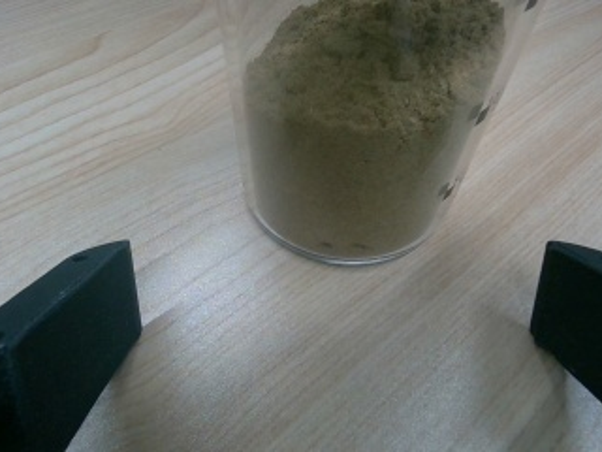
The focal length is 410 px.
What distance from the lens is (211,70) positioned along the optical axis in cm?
15.9

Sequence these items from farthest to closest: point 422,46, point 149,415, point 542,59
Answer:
point 542,59 → point 149,415 → point 422,46

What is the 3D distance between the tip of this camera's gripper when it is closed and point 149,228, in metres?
0.052

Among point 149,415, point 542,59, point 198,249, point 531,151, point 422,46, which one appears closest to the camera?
point 422,46

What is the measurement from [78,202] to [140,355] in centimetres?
5.3

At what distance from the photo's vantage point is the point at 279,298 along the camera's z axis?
0.101 metres

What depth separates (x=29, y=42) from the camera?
0.555 ft

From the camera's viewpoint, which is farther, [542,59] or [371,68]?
[542,59]

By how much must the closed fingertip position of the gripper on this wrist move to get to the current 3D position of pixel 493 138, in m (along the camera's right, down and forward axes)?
(0.056, -0.036, 0.025)

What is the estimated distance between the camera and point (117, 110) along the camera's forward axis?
0.143 meters

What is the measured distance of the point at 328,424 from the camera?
0.084 metres

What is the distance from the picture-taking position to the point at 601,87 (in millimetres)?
157

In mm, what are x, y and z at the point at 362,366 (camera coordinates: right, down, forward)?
(14, 31, 91)

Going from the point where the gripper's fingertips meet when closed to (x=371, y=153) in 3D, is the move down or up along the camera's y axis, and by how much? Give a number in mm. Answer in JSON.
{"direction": "up", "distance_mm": 20}

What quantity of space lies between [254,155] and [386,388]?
0.059 metres

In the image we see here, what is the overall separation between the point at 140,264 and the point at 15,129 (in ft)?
0.250

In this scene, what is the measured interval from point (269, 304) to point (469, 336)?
0.048 metres

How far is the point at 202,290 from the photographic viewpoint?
0.334ft

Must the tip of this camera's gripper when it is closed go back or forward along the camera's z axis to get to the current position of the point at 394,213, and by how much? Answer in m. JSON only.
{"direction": "back", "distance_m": 0.020}

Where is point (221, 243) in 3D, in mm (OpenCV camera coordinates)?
(-22, 5, 110)

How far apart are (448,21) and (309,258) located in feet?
0.211

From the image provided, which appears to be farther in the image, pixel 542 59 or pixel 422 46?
pixel 542 59

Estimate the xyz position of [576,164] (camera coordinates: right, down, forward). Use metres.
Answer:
(0.089, -0.020, 0.131)

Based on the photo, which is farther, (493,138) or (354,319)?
(493,138)

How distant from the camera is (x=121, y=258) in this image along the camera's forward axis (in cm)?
7.5

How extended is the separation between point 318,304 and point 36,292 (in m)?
0.060

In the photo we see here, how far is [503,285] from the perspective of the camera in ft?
0.343
